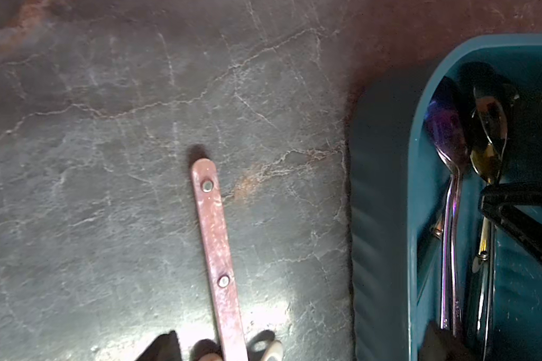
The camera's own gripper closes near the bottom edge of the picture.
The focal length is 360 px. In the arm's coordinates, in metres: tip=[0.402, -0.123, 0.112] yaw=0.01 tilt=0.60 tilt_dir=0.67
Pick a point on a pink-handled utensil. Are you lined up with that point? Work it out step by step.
Pink-handled utensil: pixel (218, 250)
Going straight down, the gripper lands at: (216, 239)
Error right in the picture ≈ 0.001 m
Error up in the picture ≈ -0.005 m
Picture right, in the arm's axes = (cos(yaw), sin(yaw)) = (cos(0.01), sin(0.01)) = (1.000, 0.010)
Picture up, in the arm's axes = (-sin(yaw), cos(yaw)) = (-0.010, 1.000)
Move = error right · picture right + error up · picture up = 0.001 · (1.000, 0.010) + (-0.005) · (-0.010, 1.000) = (0.001, -0.005) m
Target = tip + move = (0.402, -0.123) + (0.001, -0.005) = (0.403, -0.128) m
Distance to move = √(0.001² + (-0.005)²) = 0.005 m
Lined up (within 0.02 m)? 0.005 < 0.02, so yes
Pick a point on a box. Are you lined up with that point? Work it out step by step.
Box: pixel (382, 250)
Going straight down, the gripper lands at: (216, 239)
Error right in the picture ≈ 0.077 m
Error up in the picture ≈ -0.010 m
Picture right, in the arm's axes = (cos(yaw), sin(yaw)) = (cos(0.01), sin(0.01)) = (1.000, 0.010)
Picture up, in the arm's axes = (-sin(yaw), cos(yaw)) = (-0.010, 1.000)
Move = error right · picture right + error up · picture up = 0.077 · (1.000, 0.010) + (-0.010) · (-0.010, 1.000) = (0.077, -0.009) m
Target = tip + move = (0.402, -0.123) + (0.077, -0.009) = (0.479, -0.132) m
Distance to move = √(0.077² + (-0.009)²) = 0.078 m
Lined up (within 0.02 m)? 0.078 ≥ 0.02, so no
